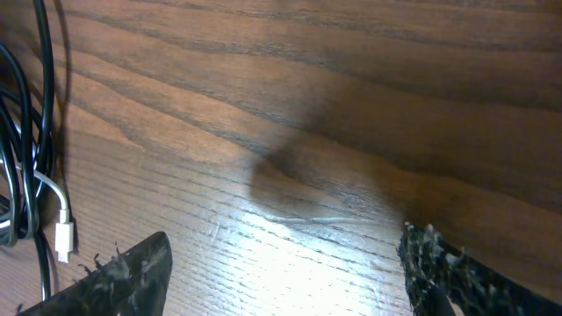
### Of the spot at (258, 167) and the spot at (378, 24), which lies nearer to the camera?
The spot at (378, 24)

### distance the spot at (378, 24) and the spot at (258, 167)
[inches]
2.8 inches

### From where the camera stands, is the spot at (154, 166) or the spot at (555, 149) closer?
The spot at (555, 149)

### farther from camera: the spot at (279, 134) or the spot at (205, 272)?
The spot at (205, 272)

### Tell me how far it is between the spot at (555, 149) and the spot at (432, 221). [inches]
1.6 inches

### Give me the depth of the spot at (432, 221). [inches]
3.9 inches

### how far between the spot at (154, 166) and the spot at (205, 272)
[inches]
2.3 inches

